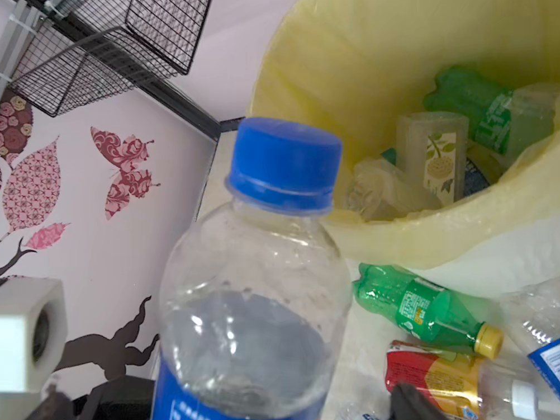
(1) Suppose the arm on whichever side of the frame is closer handles the green bottle at [418, 305]. Is that the right-side arm?
Solution: yes
(2) Which direction, right or left as seen in the image, should the green bottle at [418, 305] be nudged to get it closer to the blue-labelled bottle at [254, 288]?
Solution: left
(3) To make the green bottle at [418, 305] as far from the camera as the blue-labelled bottle at [254, 288], which way would the green bottle at [418, 305] need to move, toward the camera or away from the camera?
Solution: toward the camera
(4) If the camera moved only as far as the blue-labelled bottle at [254, 288] is away, would it still fall short of the green bottle at [418, 305]?
Solution: yes
